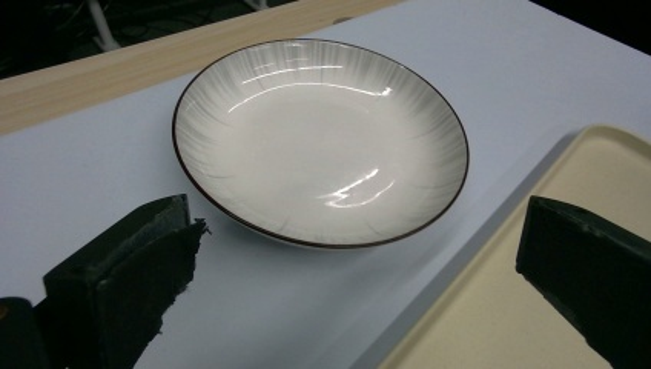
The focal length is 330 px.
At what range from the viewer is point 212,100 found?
22.4 centimetres

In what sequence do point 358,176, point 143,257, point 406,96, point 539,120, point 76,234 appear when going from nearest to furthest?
point 143,257 → point 76,234 → point 358,176 → point 406,96 → point 539,120

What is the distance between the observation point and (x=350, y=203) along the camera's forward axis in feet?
0.705

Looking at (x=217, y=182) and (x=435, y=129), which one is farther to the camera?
(x=435, y=129)

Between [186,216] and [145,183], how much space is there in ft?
0.459

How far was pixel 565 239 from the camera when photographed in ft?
0.248

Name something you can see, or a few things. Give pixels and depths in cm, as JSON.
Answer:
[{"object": "tray", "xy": [538, 306], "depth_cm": 18.3}, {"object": "plate", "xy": [323, 139], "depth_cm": 24.4}]

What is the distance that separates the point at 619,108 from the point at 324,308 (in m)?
0.361

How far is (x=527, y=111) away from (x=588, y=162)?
7.0 cm

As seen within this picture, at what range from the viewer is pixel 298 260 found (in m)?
0.187

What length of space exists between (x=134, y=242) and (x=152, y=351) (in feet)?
0.380

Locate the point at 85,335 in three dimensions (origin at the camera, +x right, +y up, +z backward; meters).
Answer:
(-0.039, -0.025, -0.054)

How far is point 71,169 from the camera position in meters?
0.204

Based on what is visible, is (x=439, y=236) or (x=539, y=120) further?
(x=539, y=120)

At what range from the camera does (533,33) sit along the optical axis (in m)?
0.414

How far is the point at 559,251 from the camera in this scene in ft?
0.254

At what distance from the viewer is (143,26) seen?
1.651m

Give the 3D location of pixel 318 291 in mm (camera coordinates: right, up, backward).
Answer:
(-4, -57, -178)
